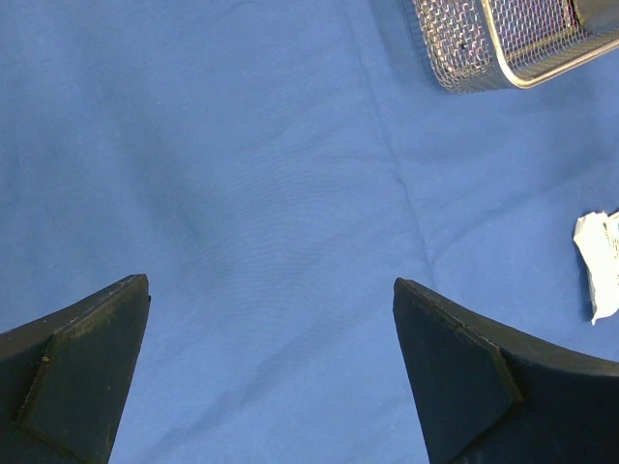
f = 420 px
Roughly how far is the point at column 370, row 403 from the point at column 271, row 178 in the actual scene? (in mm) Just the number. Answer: 198
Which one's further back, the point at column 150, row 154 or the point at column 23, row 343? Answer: point at column 150, row 154
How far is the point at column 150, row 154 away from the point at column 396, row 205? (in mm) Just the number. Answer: 187
